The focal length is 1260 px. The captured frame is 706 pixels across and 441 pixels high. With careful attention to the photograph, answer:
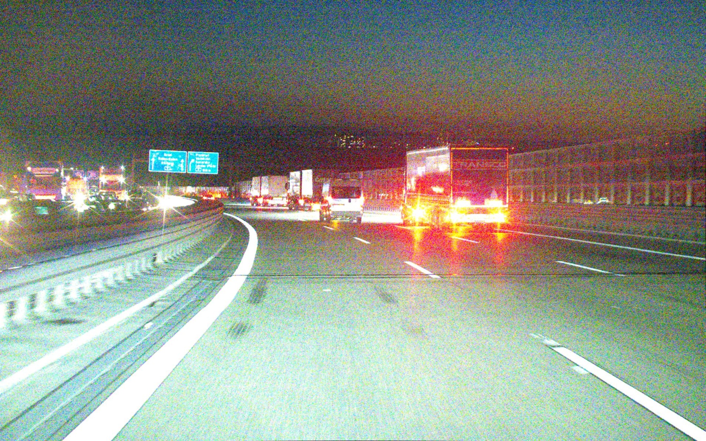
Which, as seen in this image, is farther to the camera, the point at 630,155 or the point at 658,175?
the point at 630,155

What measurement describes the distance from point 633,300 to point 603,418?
1129 cm

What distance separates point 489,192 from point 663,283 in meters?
29.0

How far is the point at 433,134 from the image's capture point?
53.2 meters

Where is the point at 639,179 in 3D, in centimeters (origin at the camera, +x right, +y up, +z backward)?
(1261, 157, -5489)

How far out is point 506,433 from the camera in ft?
27.9

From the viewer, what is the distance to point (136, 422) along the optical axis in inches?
351

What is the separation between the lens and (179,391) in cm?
1031

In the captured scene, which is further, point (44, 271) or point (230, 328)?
point (230, 328)

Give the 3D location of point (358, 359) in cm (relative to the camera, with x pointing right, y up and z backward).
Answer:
(8, -142, -1254)

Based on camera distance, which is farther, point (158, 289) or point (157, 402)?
point (158, 289)

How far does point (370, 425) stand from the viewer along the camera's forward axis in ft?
28.6

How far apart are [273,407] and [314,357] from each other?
3.09m

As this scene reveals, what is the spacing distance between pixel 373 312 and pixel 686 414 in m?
8.92

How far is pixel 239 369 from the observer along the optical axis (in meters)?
11.7

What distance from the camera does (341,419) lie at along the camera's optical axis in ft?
29.6

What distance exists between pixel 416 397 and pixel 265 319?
7.23 meters

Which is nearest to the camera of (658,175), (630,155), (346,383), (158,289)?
(346,383)

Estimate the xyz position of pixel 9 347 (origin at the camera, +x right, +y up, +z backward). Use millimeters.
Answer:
(-3304, -1264, -12211)

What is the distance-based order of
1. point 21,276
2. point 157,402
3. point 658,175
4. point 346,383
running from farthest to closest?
point 658,175 → point 21,276 → point 346,383 → point 157,402

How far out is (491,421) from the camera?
904 cm

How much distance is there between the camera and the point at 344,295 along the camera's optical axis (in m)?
21.3

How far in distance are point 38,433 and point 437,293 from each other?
44.8ft
